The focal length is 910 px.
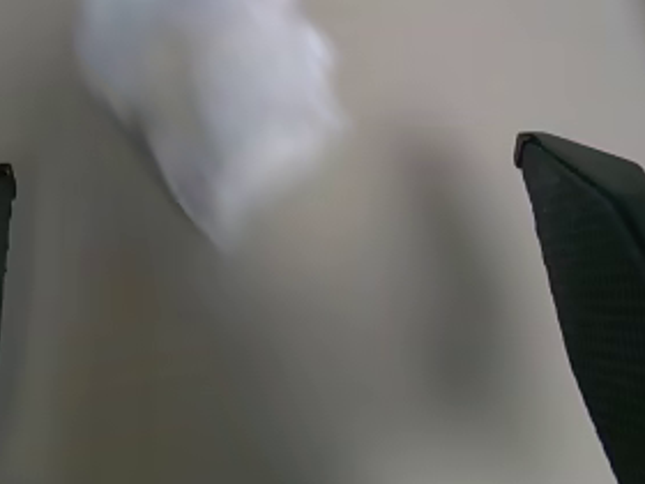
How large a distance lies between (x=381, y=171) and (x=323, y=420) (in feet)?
0.15

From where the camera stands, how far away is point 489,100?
172 millimetres

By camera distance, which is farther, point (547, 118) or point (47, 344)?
point (547, 118)

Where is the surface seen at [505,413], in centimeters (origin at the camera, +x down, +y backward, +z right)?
(2.6, -15.0, 2.8)

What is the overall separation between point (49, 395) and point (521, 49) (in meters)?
0.11

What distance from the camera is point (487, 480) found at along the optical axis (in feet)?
0.47

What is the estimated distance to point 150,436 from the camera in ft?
0.45

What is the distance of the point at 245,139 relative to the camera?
0.478 ft

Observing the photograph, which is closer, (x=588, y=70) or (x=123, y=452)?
(x=123, y=452)

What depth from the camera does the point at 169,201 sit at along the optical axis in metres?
0.15

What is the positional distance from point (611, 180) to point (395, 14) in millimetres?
78

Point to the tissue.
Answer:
(215, 61)

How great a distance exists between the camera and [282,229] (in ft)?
0.51

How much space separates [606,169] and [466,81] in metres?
0.06

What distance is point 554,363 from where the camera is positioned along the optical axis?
15.4 centimetres

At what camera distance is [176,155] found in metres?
0.15

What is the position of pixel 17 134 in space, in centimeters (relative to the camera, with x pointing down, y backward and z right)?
(-1.9, -15.5, -5.4)
